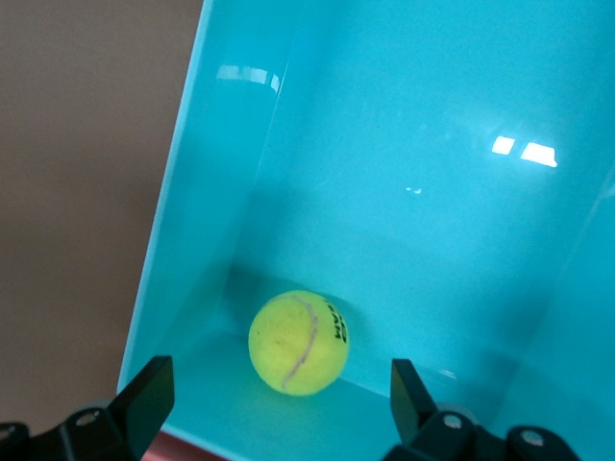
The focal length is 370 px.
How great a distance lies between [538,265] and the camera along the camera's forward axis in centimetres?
23.3

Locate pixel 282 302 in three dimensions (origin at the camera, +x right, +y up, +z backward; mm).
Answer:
(-17, -43, -231)

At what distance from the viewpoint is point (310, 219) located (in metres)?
0.257

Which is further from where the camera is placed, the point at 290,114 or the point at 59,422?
the point at 59,422

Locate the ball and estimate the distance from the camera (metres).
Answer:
(299, 343), 0.216 metres

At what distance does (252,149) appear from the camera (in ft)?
0.787

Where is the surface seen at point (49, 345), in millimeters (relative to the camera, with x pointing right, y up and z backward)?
(-225, -98, -318)

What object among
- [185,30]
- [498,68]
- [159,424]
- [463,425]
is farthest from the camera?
[185,30]

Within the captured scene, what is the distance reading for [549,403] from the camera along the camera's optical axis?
219 millimetres

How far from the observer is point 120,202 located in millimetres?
283

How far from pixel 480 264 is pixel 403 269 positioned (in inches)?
1.95

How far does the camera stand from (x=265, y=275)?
0.887ft

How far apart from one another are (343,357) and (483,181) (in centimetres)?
14.0

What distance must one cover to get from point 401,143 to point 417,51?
5.6cm

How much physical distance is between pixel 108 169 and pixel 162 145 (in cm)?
5.0

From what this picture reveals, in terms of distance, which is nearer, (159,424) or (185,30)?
(159,424)

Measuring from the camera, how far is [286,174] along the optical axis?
25.6cm

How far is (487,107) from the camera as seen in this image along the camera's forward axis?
0.738ft

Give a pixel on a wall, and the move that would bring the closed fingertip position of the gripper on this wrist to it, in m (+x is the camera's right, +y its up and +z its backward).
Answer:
[207,178], offset (-0.045, 0.089, -0.036)
